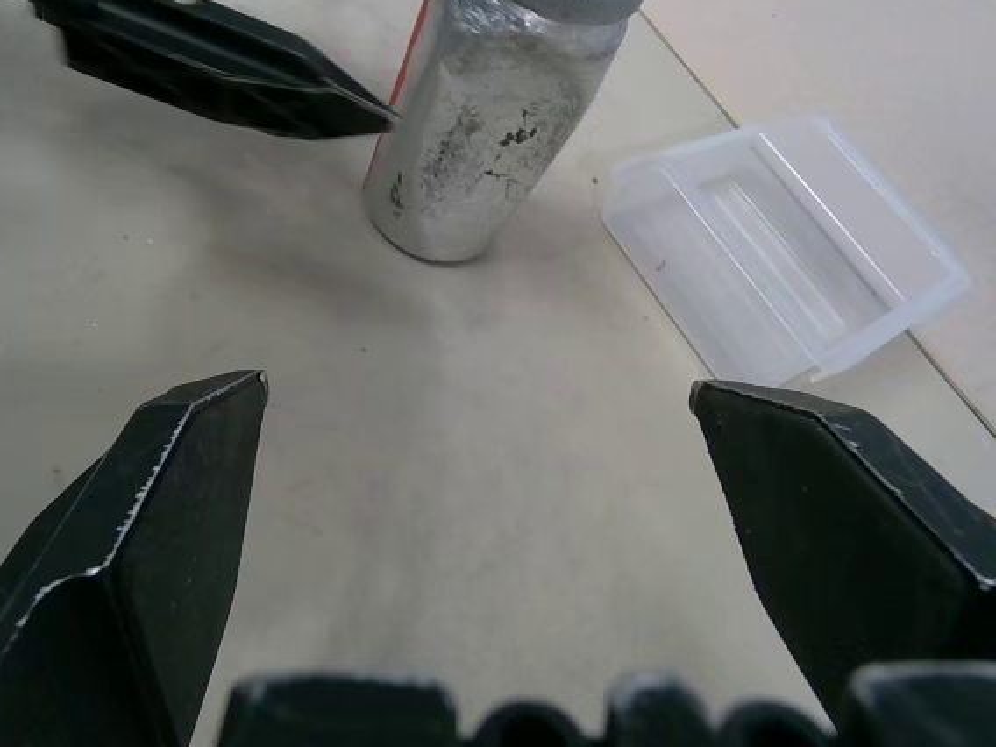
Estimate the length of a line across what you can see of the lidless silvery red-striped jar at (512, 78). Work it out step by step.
Actual size ≈ 5.3 cm
Endpoints: (414, 37), (585, 110)
Size in pixels = √((585 − 414)² + (110 − 37)²) = 186 px
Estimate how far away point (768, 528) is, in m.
0.09
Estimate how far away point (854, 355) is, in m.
0.25
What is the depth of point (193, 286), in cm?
21.3
